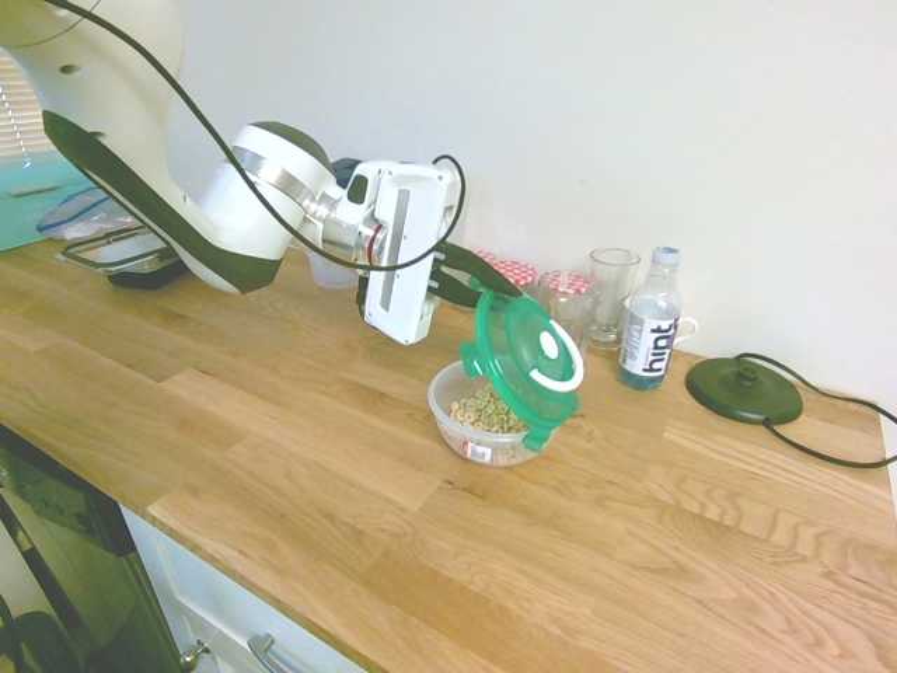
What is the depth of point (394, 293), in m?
0.616
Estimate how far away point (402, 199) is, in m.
0.573
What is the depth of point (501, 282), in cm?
55.5
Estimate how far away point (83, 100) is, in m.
0.355
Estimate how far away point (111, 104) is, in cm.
36.1
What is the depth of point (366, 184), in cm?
56.9
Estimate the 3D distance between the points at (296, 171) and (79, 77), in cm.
22.0
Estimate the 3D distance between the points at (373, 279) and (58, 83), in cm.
33.5
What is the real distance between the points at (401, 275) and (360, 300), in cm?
8.3
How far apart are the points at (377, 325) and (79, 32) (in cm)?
38.7
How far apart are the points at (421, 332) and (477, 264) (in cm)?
11.8
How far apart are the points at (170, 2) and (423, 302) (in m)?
0.360
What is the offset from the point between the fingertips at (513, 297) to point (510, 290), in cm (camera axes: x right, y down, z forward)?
-0.4, -0.6, -1.3
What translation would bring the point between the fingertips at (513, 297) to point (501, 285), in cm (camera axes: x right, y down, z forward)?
-1.4, -1.2, -1.0
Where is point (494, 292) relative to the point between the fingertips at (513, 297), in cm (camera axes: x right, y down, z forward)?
-1.9, -0.7, 1.3
